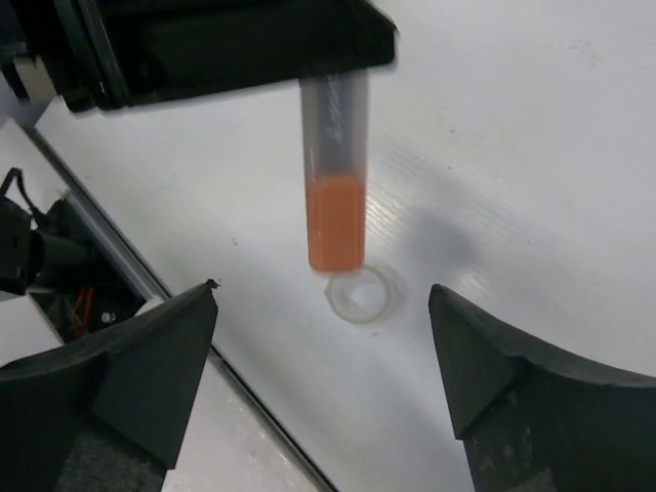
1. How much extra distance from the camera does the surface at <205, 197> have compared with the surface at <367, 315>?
Close to 90mm.
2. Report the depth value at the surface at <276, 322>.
I'd estimate 356mm.
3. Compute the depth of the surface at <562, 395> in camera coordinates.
Close to 62mm.
